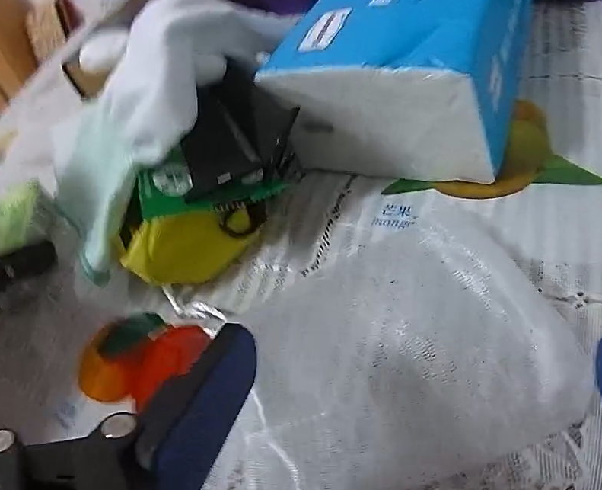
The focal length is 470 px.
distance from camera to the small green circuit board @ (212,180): 0.168 meters
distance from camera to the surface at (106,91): 0.186 meters
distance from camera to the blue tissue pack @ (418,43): 0.147 meters
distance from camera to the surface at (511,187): 0.163 meters
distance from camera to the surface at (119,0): 0.583 meters
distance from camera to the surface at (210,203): 0.169 meters
